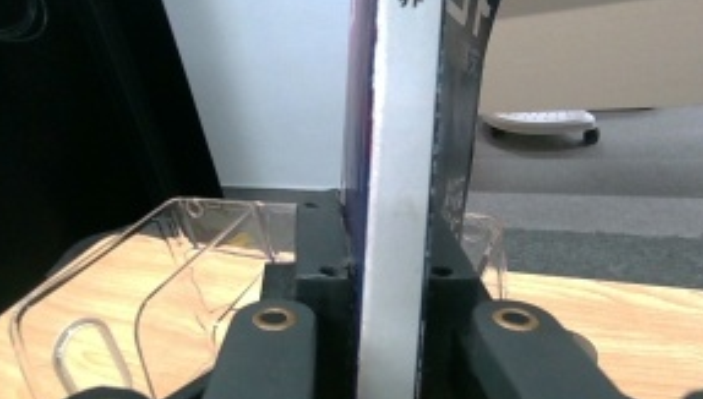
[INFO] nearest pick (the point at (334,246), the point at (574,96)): the point at (334,246)
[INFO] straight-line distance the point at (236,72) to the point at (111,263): 142 cm
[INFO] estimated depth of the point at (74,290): 31 cm
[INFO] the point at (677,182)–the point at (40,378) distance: 168 cm
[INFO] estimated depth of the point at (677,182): 156 cm
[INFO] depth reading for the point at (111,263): 34 cm
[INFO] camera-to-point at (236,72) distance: 166 cm
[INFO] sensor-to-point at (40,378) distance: 29 cm
